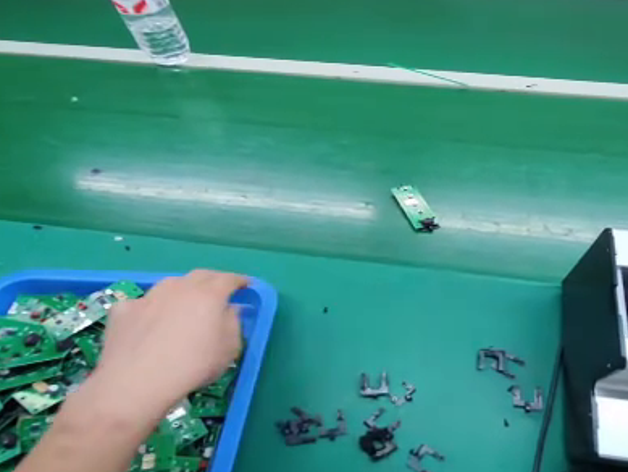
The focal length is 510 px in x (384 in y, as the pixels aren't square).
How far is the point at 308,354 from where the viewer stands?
1.533 ft

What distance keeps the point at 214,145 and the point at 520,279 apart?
1.454 feet

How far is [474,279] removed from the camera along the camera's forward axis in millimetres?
485

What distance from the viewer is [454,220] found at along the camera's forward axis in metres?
0.54

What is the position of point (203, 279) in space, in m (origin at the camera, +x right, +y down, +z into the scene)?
(-0.079, 0.041, 0.408)

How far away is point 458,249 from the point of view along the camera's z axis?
51.2 cm

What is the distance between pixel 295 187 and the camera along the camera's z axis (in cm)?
60.1

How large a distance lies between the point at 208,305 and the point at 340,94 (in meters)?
0.50

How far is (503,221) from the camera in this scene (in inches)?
20.89

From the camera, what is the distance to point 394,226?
0.54 m

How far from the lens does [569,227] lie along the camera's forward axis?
516 millimetres

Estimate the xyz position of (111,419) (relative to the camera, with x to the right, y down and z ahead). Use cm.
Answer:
(-10.3, 12.6, 30.5)

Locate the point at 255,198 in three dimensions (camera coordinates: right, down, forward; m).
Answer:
(-0.064, -0.059, 0.599)

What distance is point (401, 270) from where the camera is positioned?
502mm
